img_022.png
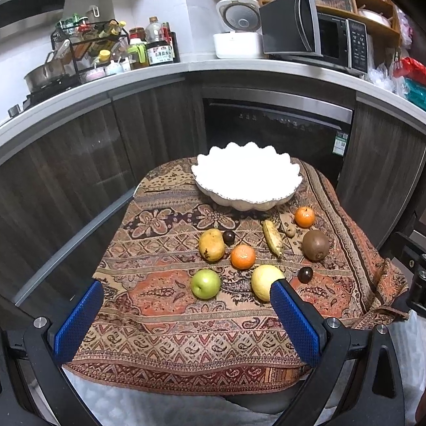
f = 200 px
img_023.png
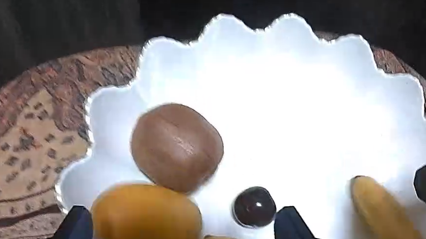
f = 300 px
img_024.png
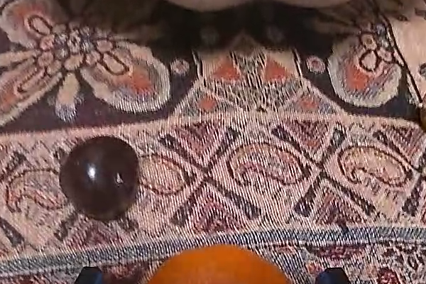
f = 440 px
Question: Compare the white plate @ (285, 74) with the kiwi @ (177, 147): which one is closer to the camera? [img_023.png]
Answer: the kiwi

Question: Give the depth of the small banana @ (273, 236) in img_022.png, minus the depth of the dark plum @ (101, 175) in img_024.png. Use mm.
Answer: 229 millimetres

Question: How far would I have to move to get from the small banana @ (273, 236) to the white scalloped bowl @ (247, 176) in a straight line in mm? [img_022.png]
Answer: 248 millimetres

